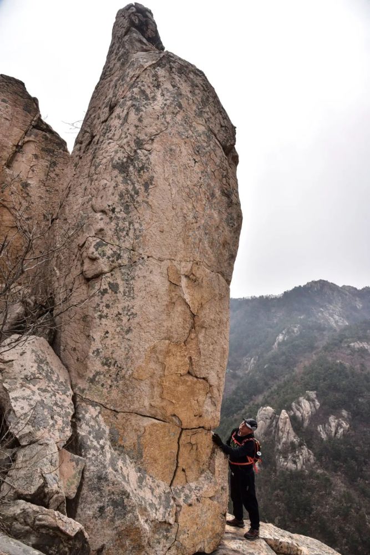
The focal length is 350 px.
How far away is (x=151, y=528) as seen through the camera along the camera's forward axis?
3.05 metres

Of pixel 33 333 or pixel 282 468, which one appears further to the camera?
pixel 282 468

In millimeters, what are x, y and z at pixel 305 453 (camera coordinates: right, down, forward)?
(9401, 13648, 27109)

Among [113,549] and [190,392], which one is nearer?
[113,549]

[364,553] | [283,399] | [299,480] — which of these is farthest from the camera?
[283,399]

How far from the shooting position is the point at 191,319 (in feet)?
13.0

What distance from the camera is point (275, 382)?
42.4m

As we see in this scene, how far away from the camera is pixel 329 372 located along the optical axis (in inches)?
1412

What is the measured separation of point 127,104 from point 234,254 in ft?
7.39

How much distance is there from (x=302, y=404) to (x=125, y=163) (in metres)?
32.5

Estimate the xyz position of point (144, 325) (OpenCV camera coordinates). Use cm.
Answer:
(-41, 49, 355)

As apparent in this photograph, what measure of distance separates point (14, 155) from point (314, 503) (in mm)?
26313

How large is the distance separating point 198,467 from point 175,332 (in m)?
1.50

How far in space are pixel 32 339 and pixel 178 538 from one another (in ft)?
7.58

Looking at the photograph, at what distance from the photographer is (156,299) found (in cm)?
367

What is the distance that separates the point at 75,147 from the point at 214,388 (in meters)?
3.57

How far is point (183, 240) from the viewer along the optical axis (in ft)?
13.1

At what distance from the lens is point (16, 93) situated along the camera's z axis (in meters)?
4.70

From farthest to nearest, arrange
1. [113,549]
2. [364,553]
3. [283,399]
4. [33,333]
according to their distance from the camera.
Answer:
[283,399], [364,553], [33,333], [113,549]

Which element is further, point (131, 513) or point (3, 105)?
point (3, 105)

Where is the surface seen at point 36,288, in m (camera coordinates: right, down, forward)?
(-1.67, 0.13, 3.94)

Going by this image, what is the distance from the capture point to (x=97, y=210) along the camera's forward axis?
3646 millimetres

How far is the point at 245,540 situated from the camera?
159 inches
